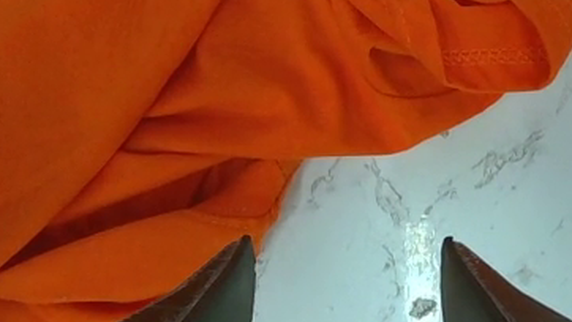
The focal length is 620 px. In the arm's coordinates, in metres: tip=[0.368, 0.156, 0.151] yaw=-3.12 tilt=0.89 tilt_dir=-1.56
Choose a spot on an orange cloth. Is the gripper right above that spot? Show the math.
Orange cloth: at (133, 2)
Spot straight below the gripper: (344, 222)
Error right in the image ~ -0.091 m
Error up in the image ~ 0.097 m
Image right, in the arm's axes = (cos(yaw), sin(yaw)) = (cos(-3.12), sin(-3.12)) = (-1.000, -0.022)
Image up, in the arm's axes = (-sin(yaw), cos(yaw)) = (0.022, -1.000)
Move = error right * image right + error up * image up = -0.091 * (-1.000, -0.022) + 0.097 * (0.022, -1.000) = (0.093, -0.095) m
New position = tip + move = (0.368, 0.156) + (0.093, -0.095) = (0.461, 0.061) m
Length of the move = sqrt(0.093**2 + (-0.095)**2) = 0.133 m
Lined up (within 0.02 m)? 0.133 >= 0.02, so no
